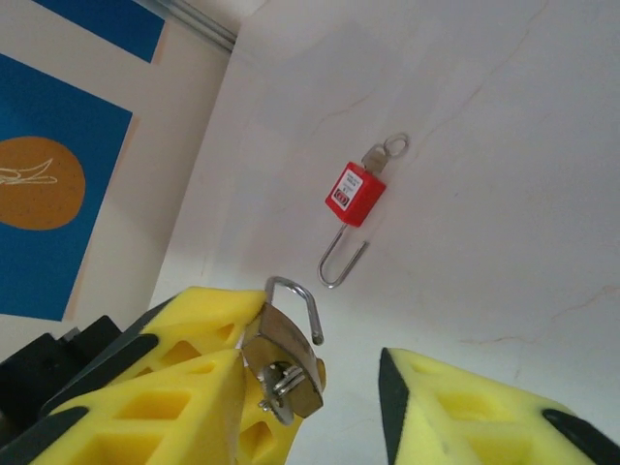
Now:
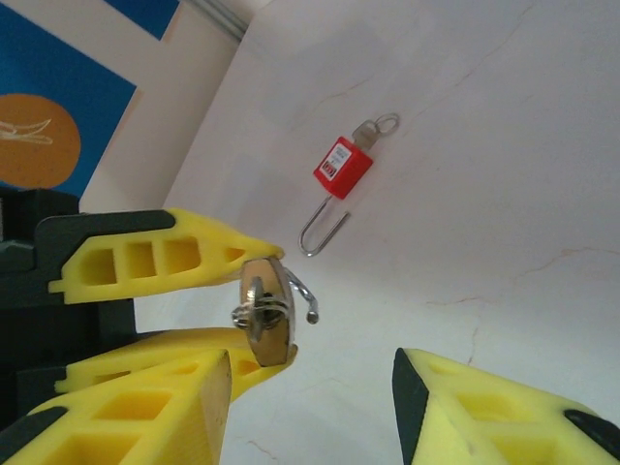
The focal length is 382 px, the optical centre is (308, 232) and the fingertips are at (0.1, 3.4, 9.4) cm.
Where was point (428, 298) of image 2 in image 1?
[462, 336]
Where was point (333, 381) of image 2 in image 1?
[371, 421]
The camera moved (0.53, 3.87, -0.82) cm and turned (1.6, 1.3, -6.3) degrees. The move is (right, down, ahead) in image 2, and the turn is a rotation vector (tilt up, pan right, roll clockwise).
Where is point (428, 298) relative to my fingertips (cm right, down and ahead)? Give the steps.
Match in image 1: (462, 336)
Lens distortion: small
With the camera's turn undone = (462, 336) rotated by (-1.6, -1.3, 6.3) degrees = (440, 362)
Disparity in y = 362 − 298 = 64 px
Pixels from centre = 362 − 232 = 130 px
Depth = (focal length × move down − pixels from centre × move ahead) ÷ disparity = (382 × 3.87 − 130 × (-0.82)) ÷ 64 = (1478.34 − (-106.6)) ÷ 64 = 1584.94 ÷ 64 = 24.8 cm
Right of the camera = (x − centre x) × depth ÷ focal length = (428 − 308) × 24.8 ÷ 382 = 7.8 cm
Down from the camera = (y − centre y) × depth ÷ focal length = (298 − 232) × 24.8 ÷ 382 = 4.3 cm
Offset = (right, down, depth) − fingertips = (7.8, 4.3, 24.8) − (0.1, 3.4, 9.4) = (7.7, 0.9, 15.4) cm
Would closing now pinch that exact spot? no
